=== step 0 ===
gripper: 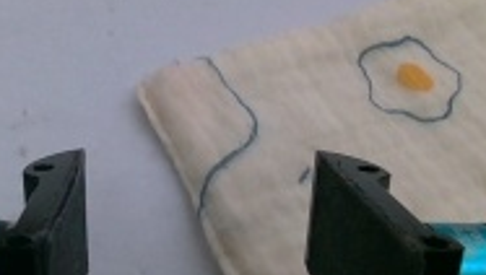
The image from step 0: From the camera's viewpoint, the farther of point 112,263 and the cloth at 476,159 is the cloth at 476,159.
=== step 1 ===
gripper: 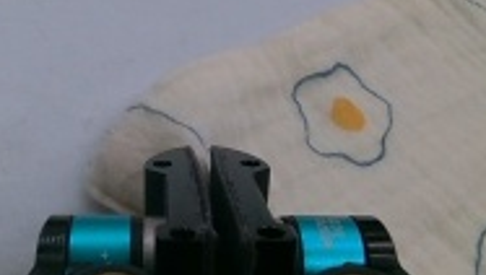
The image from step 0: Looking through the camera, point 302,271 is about 12.8 cm away.
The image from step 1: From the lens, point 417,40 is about 17.9 cm away.
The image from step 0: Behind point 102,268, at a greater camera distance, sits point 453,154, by 3.3 cm.
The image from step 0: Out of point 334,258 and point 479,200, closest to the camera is point 334,258.
